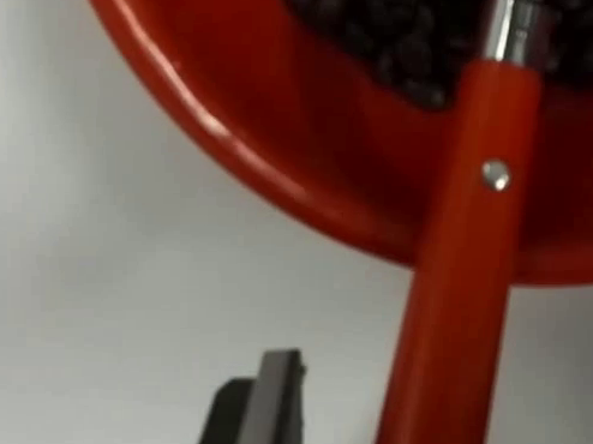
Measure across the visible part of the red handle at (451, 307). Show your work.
Real size: about 1.4 cm
Endpoints: (409, 299), (504, 317)
Apparent size = sqrt((504 - 409)^2 + (317 - 299)^2) = 97 px
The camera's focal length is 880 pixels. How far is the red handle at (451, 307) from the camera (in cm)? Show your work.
Depth = focal length * real size / apparent size = 880 * 1.4 / 97 = 12.7 cm
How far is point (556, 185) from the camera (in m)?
0.157
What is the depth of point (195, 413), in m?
0.222
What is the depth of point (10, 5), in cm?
19.1
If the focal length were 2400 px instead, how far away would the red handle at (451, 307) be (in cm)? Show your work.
Depth = focal length * real size / apparent size = 2400 * 1.4 / 97 = 34.6 cm
